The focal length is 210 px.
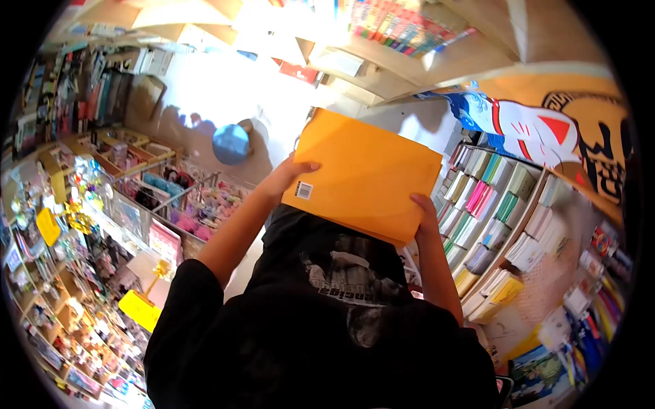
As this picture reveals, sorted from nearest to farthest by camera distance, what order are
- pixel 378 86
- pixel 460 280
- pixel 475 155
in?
pixel 378 86 < pixel 460 280 < pixel 475 155

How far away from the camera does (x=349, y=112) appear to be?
4.265ft

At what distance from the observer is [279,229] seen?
54.3cm

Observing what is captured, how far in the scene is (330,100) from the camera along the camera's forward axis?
1246 mm

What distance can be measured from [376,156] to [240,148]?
1068 millimetres

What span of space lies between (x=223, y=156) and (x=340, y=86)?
0.891m

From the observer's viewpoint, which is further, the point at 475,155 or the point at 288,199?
the point at 475,155

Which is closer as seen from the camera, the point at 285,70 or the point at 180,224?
the point at 180,224

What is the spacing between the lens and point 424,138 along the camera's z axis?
4.272ft

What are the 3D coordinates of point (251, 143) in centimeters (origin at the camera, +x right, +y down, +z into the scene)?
(-48.4, -46.1, 142.0)

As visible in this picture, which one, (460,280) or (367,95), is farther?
(367,95)

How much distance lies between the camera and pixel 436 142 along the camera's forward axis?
4.312ft

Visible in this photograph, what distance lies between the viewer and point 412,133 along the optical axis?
4.270 feet

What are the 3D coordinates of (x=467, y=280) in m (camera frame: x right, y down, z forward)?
(0.789, 0.389, 0.857)

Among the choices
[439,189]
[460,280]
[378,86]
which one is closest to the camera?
[378,86]

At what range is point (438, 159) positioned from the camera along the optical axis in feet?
1.289

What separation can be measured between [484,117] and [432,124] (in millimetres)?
668

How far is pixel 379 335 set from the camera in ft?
0.668

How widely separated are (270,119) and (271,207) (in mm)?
1094

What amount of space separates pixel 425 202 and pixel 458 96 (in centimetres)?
70.9

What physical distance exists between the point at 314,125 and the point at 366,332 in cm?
35.6

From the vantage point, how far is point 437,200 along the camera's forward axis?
1538 millimetres

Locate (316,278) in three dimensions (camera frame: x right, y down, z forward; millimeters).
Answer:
(-4, 110, 311)
